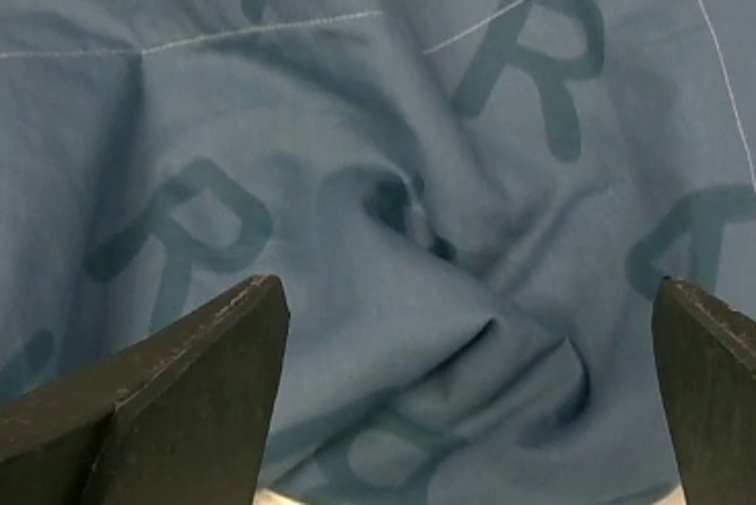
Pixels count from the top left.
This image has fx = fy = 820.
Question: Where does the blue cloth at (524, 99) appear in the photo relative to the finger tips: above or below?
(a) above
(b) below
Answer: (a) above

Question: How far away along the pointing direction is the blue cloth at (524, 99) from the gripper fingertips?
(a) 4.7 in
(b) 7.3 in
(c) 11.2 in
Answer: (a) 4.7 in

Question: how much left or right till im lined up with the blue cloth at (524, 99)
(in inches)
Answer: Right by 0.8 in.

